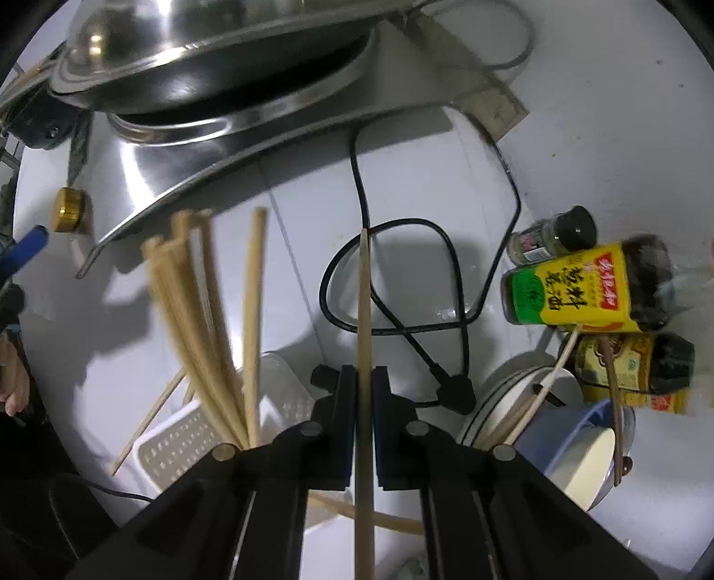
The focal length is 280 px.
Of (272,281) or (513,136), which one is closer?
(272,281)

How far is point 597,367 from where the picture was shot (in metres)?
0.21

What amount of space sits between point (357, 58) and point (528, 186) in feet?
0.84

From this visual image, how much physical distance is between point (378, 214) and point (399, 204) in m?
0.03

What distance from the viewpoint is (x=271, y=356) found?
0.22 meters

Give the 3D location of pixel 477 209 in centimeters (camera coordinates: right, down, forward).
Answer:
(13.4, -9.0, 28.4)

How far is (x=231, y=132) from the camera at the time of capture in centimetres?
16.6

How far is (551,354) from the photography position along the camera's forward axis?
281mm

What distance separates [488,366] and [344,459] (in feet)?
0.81

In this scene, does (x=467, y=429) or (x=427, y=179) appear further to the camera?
(x=427, y=179)

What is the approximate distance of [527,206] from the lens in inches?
11.68

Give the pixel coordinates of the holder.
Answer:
(183, 441)

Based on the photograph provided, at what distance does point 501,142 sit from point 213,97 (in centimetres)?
32.8

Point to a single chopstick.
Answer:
(364, 313)

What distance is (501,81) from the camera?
22.8 cm

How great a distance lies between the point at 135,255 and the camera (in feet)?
0.73

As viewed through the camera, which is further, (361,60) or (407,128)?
(407,128)

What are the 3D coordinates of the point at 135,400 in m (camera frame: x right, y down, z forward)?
(-0.230, 0.111, 0.207)

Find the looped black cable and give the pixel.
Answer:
(459,285)

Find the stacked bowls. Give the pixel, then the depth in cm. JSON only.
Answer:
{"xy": [582, 432], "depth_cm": 16.0}

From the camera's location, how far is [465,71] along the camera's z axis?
0.25 metres
